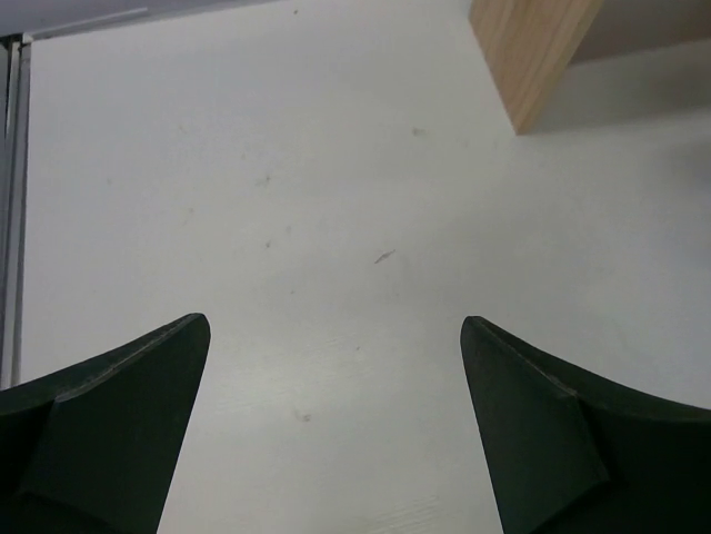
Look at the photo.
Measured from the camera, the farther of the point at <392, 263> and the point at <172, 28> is the point at <172, 28>.
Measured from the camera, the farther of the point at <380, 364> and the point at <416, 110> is the point at <416, 110>.
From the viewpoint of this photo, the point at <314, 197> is 51.2 centimetres away.
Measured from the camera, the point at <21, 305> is 48.1 centimetres away.
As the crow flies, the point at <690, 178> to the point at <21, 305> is 78.3 centimetres.
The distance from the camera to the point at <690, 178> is 50.4 centimetres.
